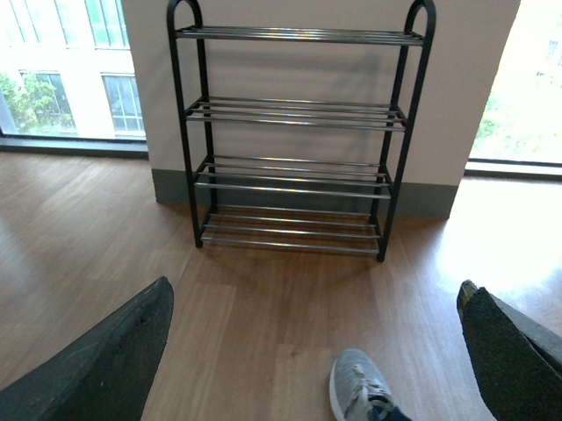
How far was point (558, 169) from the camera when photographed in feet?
4.481

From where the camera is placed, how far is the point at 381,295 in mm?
804

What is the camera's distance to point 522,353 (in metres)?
0.074

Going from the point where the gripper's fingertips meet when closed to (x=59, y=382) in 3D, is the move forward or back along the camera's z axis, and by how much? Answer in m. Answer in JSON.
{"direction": "back", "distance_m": 0.040}

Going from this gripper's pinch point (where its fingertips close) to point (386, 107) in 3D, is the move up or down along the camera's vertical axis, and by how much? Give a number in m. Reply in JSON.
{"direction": "up", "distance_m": 0.303}

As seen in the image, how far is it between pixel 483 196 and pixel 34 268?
136.9 cm

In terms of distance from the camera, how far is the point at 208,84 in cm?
93.2

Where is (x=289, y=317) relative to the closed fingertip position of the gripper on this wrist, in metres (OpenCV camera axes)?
(0.009, 0.197, 0.647)

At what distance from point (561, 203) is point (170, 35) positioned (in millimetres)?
1258

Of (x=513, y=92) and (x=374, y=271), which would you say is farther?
(x=513, y=92)

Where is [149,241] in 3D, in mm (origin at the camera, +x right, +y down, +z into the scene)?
(-361, 72, 963)

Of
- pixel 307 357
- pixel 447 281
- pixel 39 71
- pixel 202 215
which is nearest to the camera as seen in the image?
pixel 307 357

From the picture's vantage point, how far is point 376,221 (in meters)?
1.032

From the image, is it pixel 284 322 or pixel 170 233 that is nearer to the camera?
pixel 284 322

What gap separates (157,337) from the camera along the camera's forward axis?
0.293 feet

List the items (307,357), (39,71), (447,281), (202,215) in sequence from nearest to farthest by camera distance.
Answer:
1. (307,357)
2. (447,281)
3. (202,215)
4. (39,71)

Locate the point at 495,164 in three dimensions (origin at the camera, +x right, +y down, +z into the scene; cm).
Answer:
(88.5, -21.1, 143.4)

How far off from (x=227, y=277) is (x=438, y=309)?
1.590 feet

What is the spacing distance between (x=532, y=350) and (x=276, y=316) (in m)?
0.707

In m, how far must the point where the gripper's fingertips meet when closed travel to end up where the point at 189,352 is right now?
0.649

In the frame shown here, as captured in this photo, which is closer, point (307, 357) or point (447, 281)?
point (307, 357)

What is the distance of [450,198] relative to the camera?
108.0 centimetres

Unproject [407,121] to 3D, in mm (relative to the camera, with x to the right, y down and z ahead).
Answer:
(265, -198, 736)

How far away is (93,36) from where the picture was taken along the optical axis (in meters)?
1.399

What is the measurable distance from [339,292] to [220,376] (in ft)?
1.057

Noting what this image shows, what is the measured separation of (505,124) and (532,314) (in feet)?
3.111

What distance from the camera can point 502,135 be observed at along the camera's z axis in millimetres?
1439
